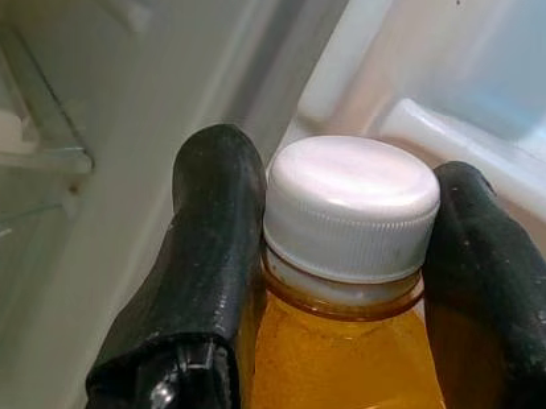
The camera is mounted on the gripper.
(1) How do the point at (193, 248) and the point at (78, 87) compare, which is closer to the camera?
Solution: the point at (193, 248)
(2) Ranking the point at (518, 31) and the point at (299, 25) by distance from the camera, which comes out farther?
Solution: the point at (299, 25)
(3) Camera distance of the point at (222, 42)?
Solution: about 0.254 m
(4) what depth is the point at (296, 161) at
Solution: about 0.087 m
